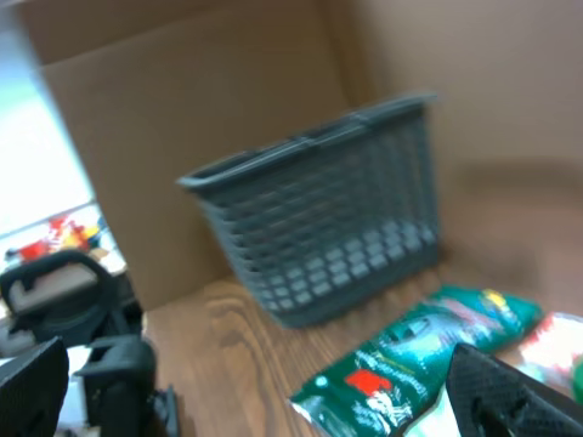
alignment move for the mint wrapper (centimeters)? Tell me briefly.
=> Approximately 11.1 cm to the right and 28.1 cm down.
